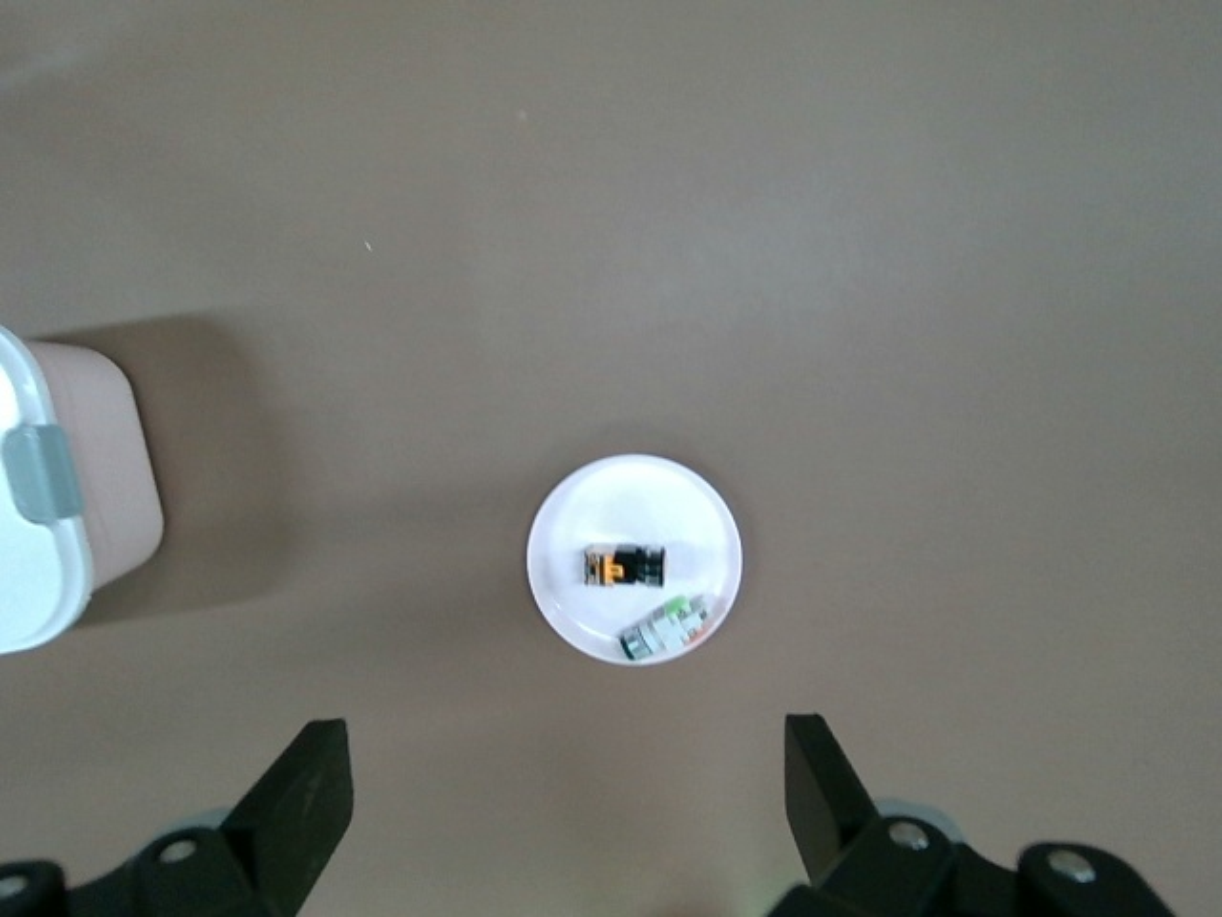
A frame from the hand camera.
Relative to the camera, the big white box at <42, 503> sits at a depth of 49 centimetres.
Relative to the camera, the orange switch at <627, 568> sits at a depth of 61 centimetres.
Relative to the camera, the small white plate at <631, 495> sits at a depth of 64 centimetres.
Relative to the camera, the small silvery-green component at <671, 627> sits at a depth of 63 centimetres.
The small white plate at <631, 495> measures 19 centimetres across.
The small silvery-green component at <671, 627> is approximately 4 centimetres in width.
